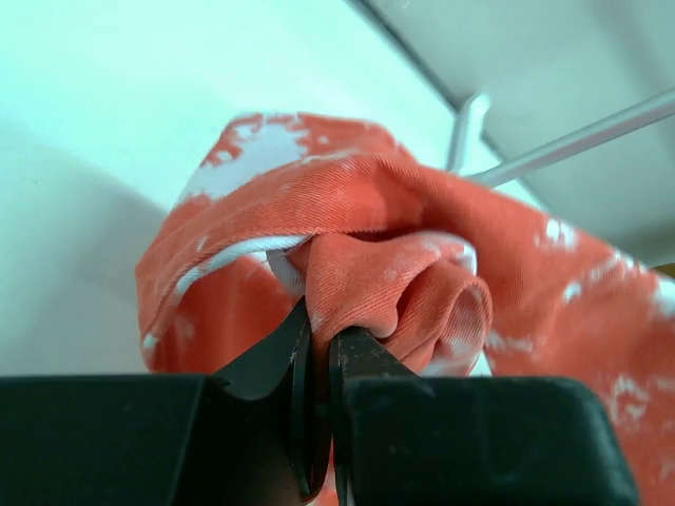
deeper of the spot at pixel (x=317, y=369) and the spot at pixel (x=153, y=231) ... The spot at pixel (x=153, y=231).
depth reading for the spot at pixel (x=589, y=325) ... 21.2 cm.
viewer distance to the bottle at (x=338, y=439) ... Not found.
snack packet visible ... N.
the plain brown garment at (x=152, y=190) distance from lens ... Not in frame.
bunched cloth (x, y) ... (x=401, y=290)
